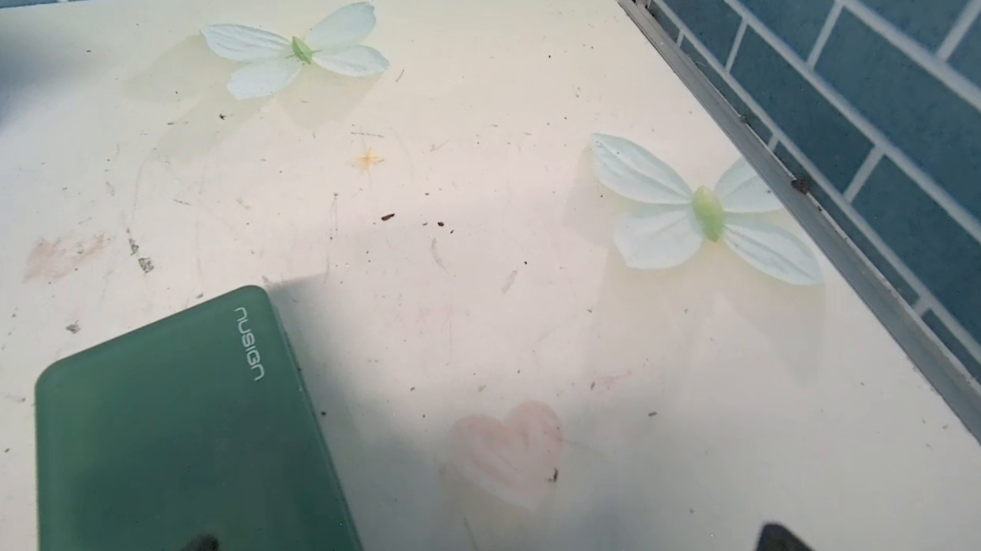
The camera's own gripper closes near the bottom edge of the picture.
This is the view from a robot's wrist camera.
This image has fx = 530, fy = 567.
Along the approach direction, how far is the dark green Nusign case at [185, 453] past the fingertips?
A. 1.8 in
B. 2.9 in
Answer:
A
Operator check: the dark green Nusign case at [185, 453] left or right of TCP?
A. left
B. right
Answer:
A
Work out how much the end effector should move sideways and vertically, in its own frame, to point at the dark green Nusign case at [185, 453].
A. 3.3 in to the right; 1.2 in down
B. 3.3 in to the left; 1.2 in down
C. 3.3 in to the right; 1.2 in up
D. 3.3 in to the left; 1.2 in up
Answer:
B
